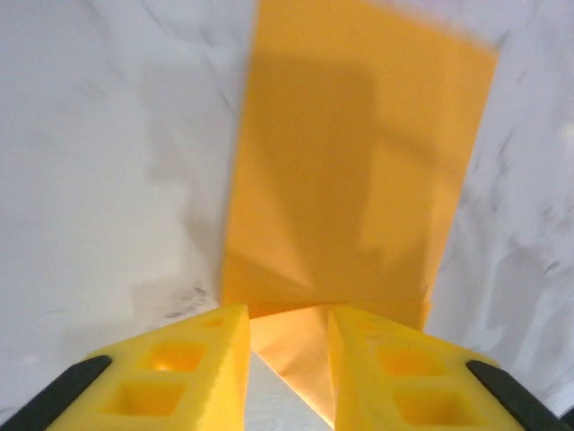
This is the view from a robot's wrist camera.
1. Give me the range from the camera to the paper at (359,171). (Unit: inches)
It's 4.8 inches away.
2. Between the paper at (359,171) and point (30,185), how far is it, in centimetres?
About 9.3 centimetres apart.
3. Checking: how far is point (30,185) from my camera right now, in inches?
I'd say 3.0 inches.
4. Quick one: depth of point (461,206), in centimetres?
Around 15.4 centimetres.
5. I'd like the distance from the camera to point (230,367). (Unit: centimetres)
The camera is 7.2 centimetres from point (230,367).
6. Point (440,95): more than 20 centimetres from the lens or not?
no
